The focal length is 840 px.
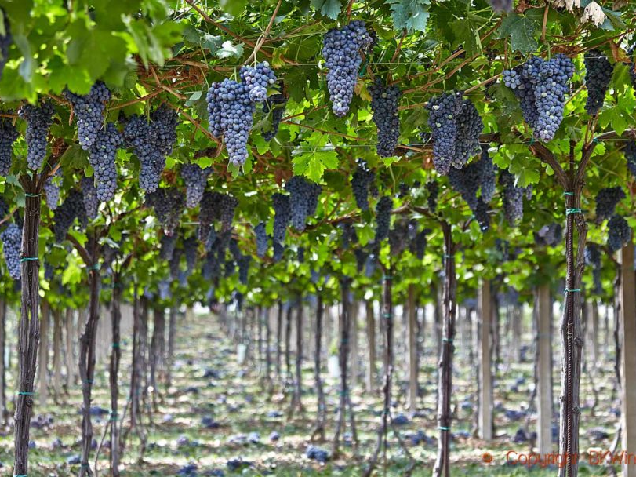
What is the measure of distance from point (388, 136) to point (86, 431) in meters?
4.39

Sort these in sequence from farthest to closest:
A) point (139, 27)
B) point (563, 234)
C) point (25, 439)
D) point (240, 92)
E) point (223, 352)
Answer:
point (223, 352) → point (563, 234) → point (25, 439) → point (240, 92) → point (139, 27)

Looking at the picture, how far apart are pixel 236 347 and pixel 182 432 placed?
16.9 metres

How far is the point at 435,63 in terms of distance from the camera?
441cm

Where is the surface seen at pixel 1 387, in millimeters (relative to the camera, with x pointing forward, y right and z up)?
(12977, -4851, -2282)

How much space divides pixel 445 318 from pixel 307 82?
3.53 meters

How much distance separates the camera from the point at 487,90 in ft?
14.1

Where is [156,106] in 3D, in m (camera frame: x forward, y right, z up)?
(4.62, -0.89, 0.73)

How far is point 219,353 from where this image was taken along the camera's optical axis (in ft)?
97.0

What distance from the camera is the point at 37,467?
31.2ft

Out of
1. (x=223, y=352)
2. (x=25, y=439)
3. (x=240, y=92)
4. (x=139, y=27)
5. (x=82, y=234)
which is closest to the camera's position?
(x=139, y=27)

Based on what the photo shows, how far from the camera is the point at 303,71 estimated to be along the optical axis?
14.0 ft

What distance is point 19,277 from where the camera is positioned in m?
6.95

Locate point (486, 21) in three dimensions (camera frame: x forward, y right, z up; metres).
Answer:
(3.84, 0.78, 1.00)

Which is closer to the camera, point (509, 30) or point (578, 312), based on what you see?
point (509, 30)

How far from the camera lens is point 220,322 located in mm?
38702

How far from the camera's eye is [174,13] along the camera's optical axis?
3.85 meters

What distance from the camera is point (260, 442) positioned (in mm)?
12256

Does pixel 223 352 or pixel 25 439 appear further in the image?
pixel 223 352

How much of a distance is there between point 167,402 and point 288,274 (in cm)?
556

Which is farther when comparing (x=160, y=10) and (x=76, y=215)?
(x=76, y=215)

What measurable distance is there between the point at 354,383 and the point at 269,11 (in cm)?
1695

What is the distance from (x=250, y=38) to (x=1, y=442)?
31.1ft
